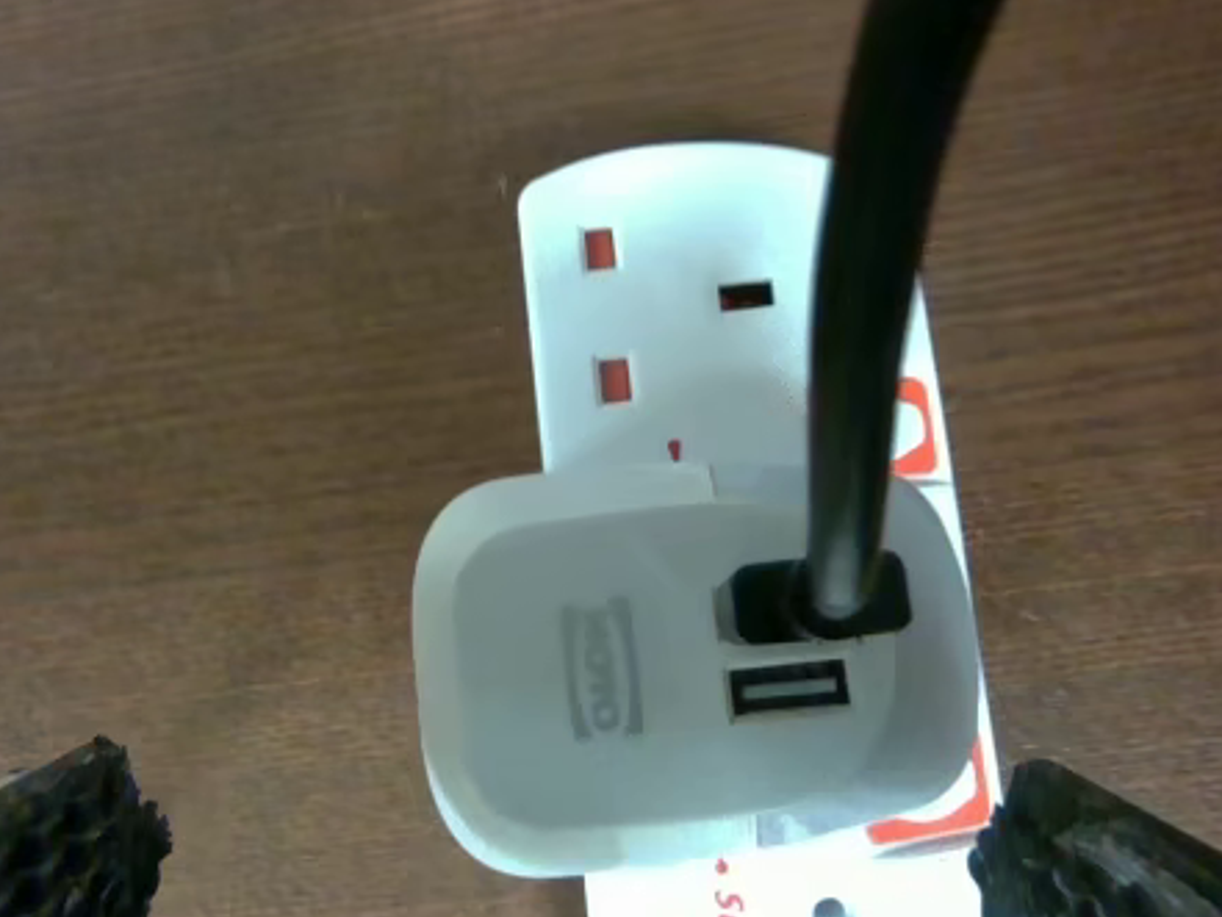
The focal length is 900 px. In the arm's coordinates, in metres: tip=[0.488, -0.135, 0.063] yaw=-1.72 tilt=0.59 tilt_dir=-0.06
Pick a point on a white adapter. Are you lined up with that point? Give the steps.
White adapter: at (635, 732)
Going straight down, the gripper lands at: (583, 771)
Gap right in the image ≈ 0.006 m
Gap up in the image ≈ 0.005 m
Image right, in the arm's axes = (cos(yaw), sin(yaw)) = (cos(-1.72), sin(-1.72)) = (-0.149, -0.989)
Image up, in the arm's axes = (-sin(yaw), cos(yaw)) = (0.989, -0.149)
Move = gap right × image right + gap up × image up = 0.006 × (-0.149, -0.989) + 0.005 × (0.989, -0.149) = (0.004, -0.007) m
Target = tip + move = (0.488, -0.135) + (0.004, -0.007) = (0.492, -0.142) m
Length of the move = √(0.004² + (-0.007)²) = 0.008 m
Lined up (within 0.02 m)? 0.008 < 0.02, so yes
